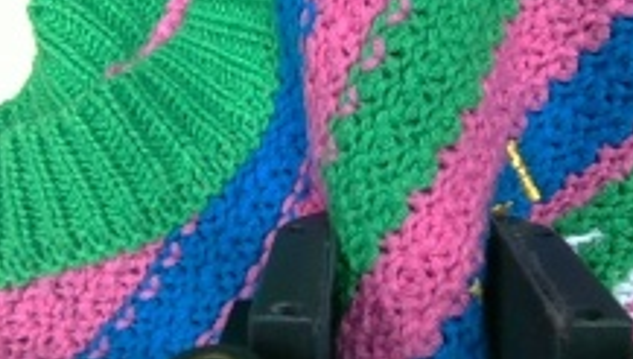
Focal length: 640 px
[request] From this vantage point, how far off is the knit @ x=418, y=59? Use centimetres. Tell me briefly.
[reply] Looks like 8.5 centimetres.
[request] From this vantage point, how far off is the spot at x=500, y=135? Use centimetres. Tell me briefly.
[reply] Looks like 8.9 centimetres.
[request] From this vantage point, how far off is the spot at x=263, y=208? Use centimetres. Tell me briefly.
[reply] Looks like 9.5 centimetres.
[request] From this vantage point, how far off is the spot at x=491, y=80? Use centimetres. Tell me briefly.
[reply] Looks like 8.8 centimetres.
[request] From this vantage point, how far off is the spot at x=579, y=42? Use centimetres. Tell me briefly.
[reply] Looks like 8.8 centimetres.
